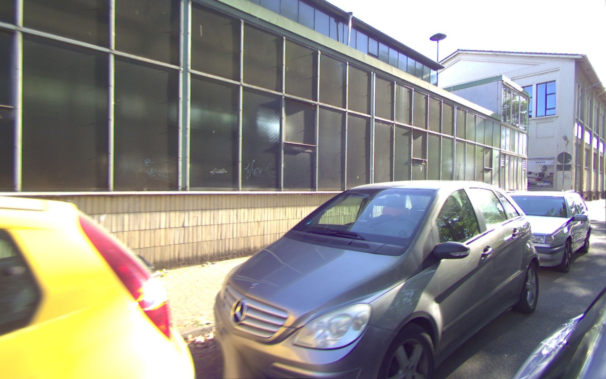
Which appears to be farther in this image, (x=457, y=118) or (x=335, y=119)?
(x=457, y=118)

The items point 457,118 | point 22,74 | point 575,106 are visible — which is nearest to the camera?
point 22,74

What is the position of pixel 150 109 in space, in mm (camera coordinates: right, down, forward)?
(-2250, -1115, 4754)

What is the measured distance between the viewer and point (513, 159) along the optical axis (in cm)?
1577

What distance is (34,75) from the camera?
3876 millimetres

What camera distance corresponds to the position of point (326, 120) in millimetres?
7271

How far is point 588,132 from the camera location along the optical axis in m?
28.0

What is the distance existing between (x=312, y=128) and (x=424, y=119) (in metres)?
4.89

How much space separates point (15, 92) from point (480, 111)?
14487 millimetres

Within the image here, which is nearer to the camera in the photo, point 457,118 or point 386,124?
point 386,124

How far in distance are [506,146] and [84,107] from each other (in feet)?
55.9

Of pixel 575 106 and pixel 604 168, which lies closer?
pixel 575 106

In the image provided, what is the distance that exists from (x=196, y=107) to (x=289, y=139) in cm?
204

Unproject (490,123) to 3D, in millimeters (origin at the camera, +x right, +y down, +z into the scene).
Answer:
(9113, -2866, 14866)

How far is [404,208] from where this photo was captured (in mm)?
3901

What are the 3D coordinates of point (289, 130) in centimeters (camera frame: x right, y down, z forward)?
(-19, -112, 653)

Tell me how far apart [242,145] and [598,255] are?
308 inches

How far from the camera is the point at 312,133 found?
6.95 meters

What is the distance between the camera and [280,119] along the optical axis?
631 centimetres

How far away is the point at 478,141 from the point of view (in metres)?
12.9

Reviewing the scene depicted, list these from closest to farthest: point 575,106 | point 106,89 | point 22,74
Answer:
point 22,74 < point 106,89 < point 575,106

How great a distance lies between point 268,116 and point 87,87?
118 inches

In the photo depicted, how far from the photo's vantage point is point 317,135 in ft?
22.9
